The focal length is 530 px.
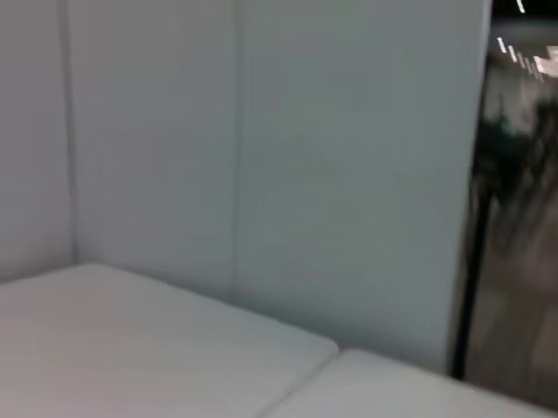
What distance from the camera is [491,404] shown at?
2.449ft

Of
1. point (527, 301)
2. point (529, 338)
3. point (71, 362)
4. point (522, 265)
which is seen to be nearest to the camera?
point (71, 362)

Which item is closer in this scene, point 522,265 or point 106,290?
point 106,290

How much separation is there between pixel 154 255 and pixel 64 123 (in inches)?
12.43

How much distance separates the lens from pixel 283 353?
84.9 cm

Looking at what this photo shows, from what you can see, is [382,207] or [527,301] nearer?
[382,207]

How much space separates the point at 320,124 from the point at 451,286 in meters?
0.327

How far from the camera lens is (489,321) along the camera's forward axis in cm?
274.4

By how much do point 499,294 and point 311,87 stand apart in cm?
268.2

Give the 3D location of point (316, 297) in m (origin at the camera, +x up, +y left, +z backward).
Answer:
(-0.148, -0.074, -0.916)

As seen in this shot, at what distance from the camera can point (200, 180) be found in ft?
3.330

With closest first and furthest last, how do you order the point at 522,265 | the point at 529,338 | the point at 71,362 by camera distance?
the point at 71,362
the point at 529,338
the point at 522,265

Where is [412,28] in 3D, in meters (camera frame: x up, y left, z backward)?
(0.270, -0.204, -0.784)

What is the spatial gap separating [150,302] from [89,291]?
0.134 metres

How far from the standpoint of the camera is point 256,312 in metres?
0.988

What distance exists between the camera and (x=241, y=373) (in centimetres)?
77.0

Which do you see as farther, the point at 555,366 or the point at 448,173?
the point at 555,366

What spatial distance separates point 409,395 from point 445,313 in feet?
0.444

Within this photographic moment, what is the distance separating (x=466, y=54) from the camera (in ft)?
2.463

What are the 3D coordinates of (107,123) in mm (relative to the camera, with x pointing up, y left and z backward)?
(184, 343, -1108)

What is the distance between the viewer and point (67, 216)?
1098 millimetres

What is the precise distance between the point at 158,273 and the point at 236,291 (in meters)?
0.197

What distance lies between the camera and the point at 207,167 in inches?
39.48
